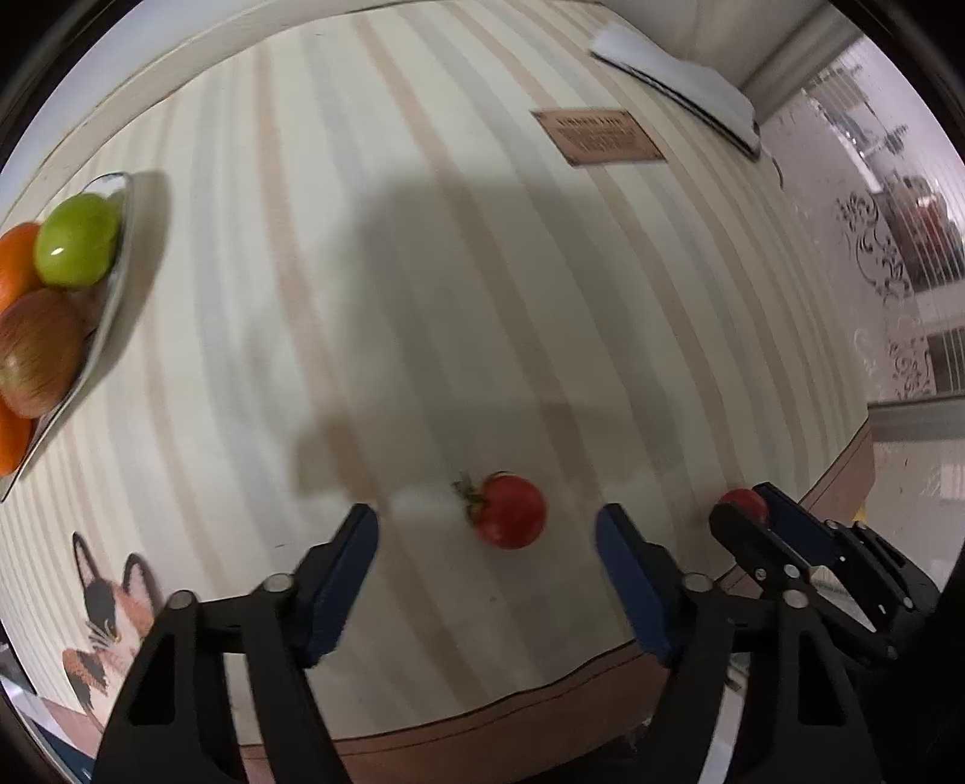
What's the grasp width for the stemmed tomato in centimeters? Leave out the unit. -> 2.8
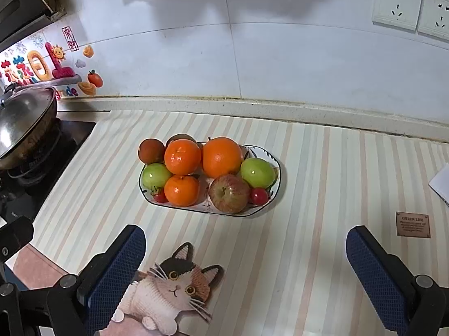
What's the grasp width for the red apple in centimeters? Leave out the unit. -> 6.5
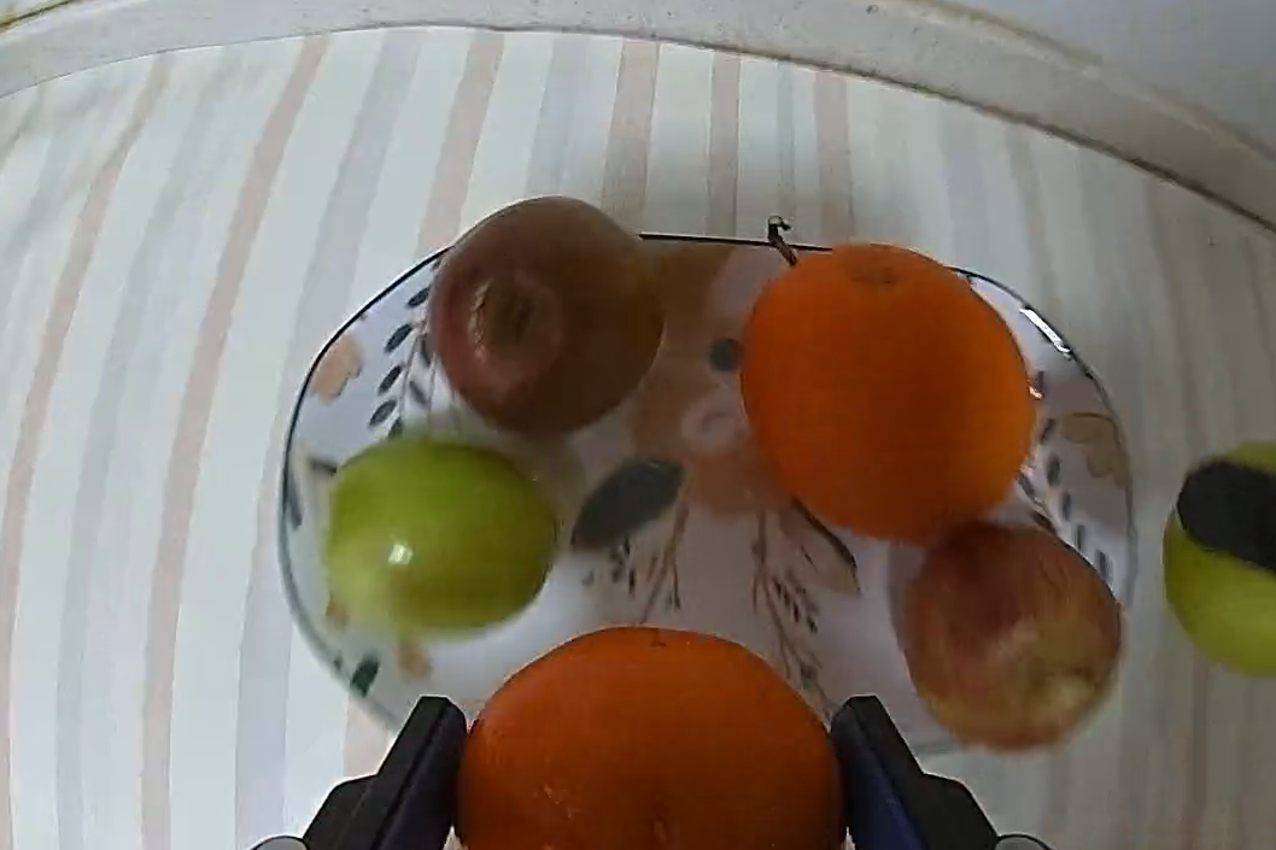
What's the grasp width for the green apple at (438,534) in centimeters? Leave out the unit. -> 5.7
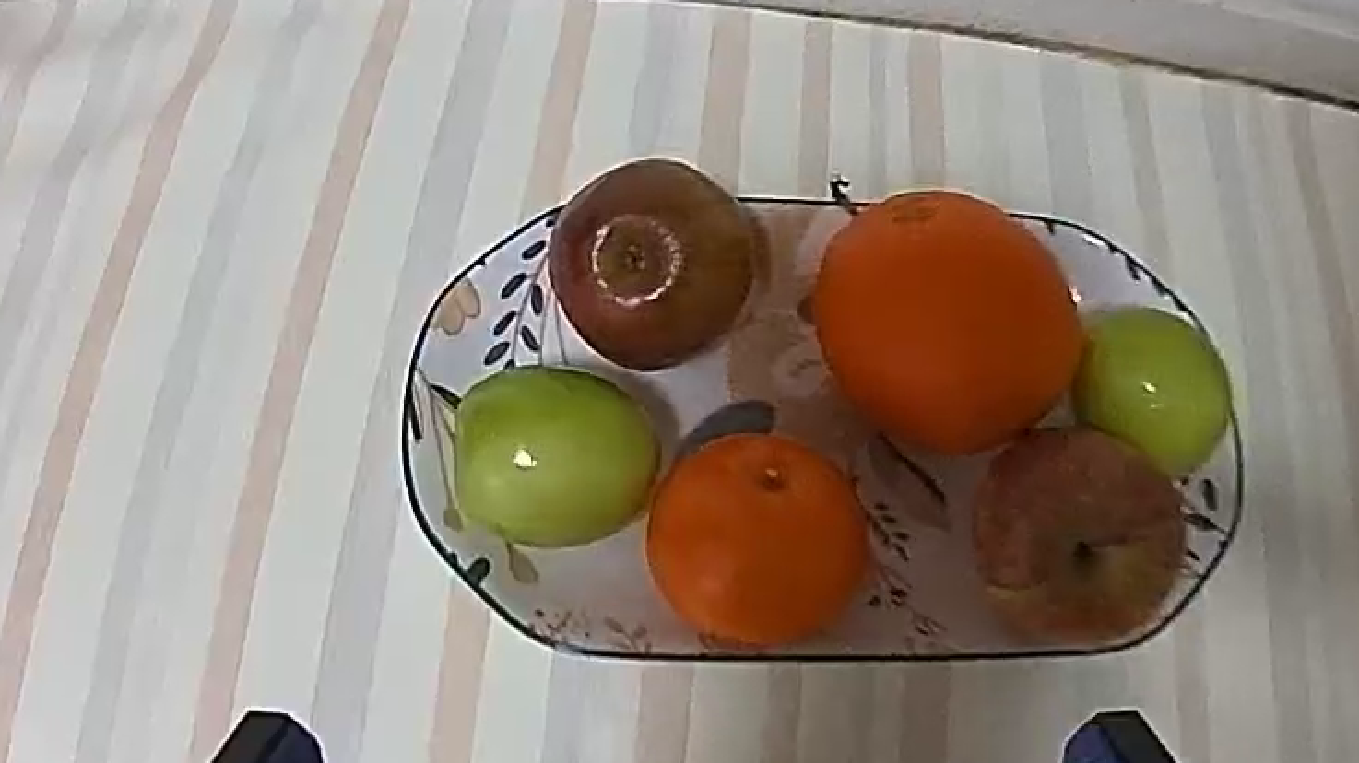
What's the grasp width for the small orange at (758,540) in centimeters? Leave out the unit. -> 6.2
